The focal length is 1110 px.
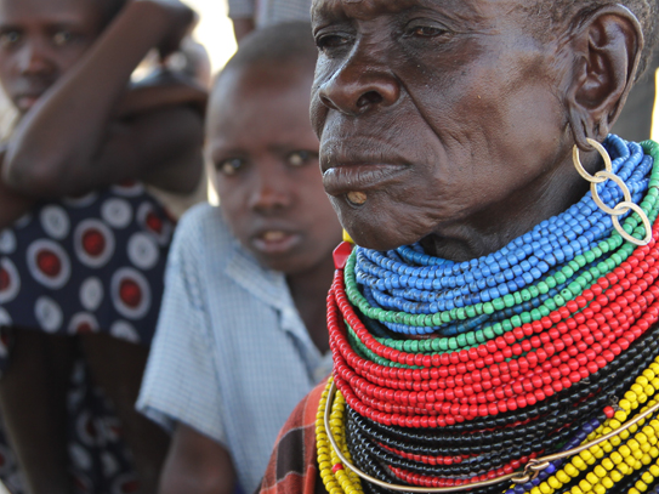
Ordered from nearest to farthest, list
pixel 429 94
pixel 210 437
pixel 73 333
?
1. pixel 429 94
2. pixel 210 437
3. pixel 73 333

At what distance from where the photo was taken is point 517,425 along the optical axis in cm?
138

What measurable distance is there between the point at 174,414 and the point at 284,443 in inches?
28.2

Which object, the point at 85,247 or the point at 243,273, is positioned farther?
the point at 85,247

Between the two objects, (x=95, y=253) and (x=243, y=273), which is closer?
(x=243, y=273)

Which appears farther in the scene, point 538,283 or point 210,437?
point 210,437

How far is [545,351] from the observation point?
1.33 meters

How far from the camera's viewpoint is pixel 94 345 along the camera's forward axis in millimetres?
3046

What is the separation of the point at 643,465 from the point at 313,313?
132 centimetres

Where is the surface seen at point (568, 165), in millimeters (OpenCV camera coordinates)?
(313, -107, 1458)

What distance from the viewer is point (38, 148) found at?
2935 millimetres

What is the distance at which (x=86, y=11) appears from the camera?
3139 millimetres

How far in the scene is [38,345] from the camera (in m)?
3.10

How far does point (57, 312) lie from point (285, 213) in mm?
859

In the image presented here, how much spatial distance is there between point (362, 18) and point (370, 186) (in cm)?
21

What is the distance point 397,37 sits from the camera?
4.52 feet

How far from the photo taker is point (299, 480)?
1.72 m

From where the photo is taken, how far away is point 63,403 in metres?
3.20

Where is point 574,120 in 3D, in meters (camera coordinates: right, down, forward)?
(0.30, -0.16, 1.38)

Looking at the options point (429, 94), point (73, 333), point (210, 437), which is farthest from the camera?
point (73, 333)

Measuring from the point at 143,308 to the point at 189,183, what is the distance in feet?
1.34

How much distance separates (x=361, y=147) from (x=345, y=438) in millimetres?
476

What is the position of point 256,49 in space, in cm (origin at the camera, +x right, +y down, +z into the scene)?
(-16, -45, 253)
